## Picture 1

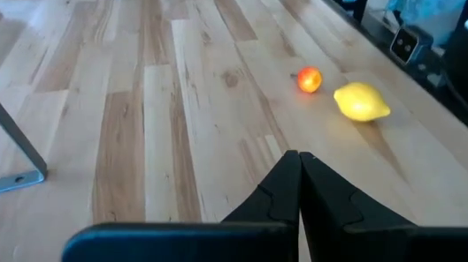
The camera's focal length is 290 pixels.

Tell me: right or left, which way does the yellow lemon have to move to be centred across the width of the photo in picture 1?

Left

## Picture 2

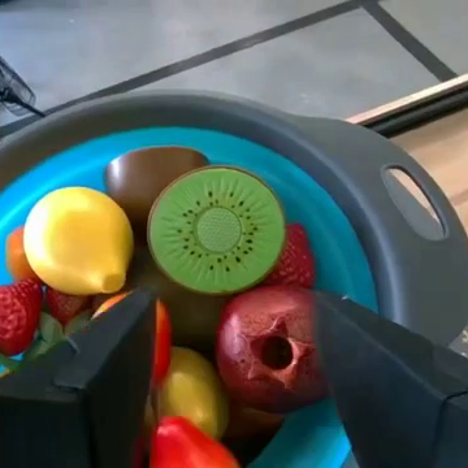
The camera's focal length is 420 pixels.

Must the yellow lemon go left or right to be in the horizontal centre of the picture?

Right

